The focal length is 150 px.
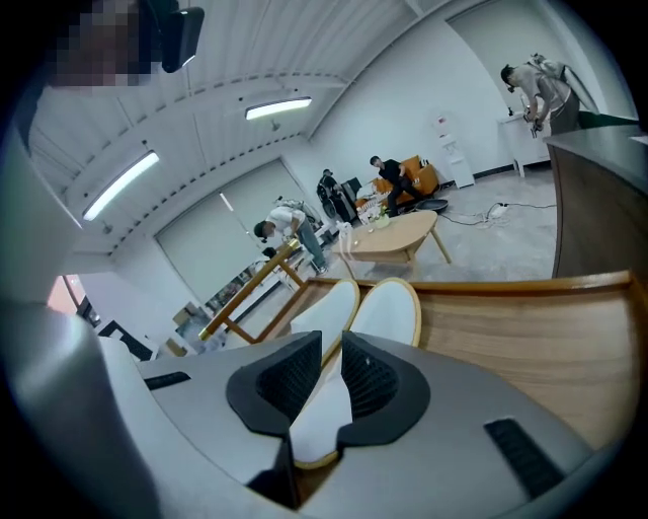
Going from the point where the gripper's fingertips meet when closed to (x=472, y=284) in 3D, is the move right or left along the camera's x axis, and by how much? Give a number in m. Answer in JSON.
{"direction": "right", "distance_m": 0.170}

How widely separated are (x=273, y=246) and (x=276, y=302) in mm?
1362

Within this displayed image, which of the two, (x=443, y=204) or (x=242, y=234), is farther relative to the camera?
(x=242, y=234)

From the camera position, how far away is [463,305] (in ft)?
0.468

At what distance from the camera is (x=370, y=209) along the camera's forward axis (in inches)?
44.85

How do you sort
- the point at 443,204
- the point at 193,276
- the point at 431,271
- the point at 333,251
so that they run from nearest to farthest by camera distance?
the point at 431,271, the point at 333,251, the point at 443,204, the point at 193,276

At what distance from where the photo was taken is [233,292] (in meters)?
2.881

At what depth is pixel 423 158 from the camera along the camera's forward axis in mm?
2229

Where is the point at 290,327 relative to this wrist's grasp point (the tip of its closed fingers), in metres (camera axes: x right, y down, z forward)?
(-0.099, 0.123, 0.252)

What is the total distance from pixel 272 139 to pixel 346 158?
1.815 metres

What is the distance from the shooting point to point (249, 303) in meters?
2.946

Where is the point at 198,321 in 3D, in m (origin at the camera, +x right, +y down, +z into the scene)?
(-2.606, 1.251, 2.303)

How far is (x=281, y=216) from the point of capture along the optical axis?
209.3cm

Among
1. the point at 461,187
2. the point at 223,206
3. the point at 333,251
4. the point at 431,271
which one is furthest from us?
the point at 223,206

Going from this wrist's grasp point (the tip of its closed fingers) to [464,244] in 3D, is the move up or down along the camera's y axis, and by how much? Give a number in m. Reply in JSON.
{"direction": "up", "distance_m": 0.164}

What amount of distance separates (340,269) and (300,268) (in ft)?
2.507

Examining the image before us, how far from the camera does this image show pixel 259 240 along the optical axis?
10.450 feet

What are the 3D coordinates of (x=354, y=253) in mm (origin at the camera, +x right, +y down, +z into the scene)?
(168, -29, 1128)

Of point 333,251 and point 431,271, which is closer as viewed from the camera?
point 431,271

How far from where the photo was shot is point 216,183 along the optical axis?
2529 millimetres

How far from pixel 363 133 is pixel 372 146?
1.068ft

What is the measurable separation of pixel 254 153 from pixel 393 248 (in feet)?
12.333

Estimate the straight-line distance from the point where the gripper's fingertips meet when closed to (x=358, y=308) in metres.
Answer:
0.164

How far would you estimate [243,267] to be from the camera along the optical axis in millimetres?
3004

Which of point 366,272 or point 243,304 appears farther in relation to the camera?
point 243,304

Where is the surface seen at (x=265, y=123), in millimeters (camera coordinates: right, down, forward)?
(-1263, -2559, 2213)

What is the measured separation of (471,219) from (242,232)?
12.432ft
